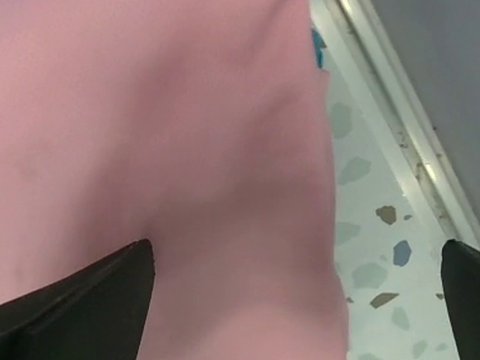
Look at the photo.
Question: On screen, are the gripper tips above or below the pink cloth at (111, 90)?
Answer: below

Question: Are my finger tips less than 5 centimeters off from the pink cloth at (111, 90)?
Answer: no

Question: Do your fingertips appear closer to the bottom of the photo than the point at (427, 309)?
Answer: no

